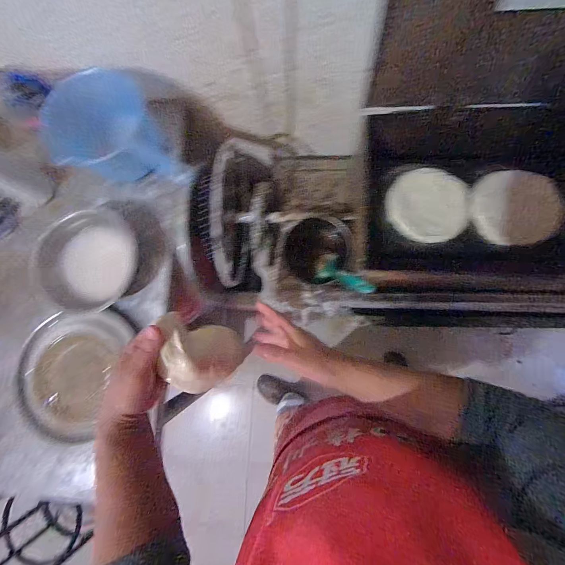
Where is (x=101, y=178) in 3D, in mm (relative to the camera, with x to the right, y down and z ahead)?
(-354, -202, 542)

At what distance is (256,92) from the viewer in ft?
1.969

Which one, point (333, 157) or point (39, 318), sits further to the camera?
point (333, 157)

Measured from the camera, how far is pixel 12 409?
50.8cm

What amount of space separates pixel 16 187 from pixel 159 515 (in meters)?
0.720

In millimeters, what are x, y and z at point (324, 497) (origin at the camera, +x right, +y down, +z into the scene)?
(38, 193, 249)

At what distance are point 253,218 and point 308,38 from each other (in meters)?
0.323

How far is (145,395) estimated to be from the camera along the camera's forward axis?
0.321 metres

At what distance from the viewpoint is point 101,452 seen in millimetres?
300

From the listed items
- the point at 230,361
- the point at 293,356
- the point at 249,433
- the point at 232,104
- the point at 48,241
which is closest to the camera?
the point at 293,356

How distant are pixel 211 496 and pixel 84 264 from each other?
42.83 inches

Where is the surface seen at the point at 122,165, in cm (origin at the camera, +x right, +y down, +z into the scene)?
(-31.3, -22.8, 54.2)

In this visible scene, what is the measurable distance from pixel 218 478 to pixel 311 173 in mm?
1241

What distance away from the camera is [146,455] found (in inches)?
12.79

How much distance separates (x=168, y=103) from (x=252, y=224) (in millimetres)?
297

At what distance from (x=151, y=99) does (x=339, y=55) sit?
0.363 m

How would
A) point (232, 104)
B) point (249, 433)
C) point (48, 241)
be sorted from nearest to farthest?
point (48, 241), point (232, 104), point (249, 433)

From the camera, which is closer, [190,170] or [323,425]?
[323,425]

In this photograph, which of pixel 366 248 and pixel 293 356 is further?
pixel 366 248

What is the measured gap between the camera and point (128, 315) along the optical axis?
1.844 feet

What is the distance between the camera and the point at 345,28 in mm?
445

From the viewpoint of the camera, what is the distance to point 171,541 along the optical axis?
316 millimetres

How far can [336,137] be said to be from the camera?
65.3cm
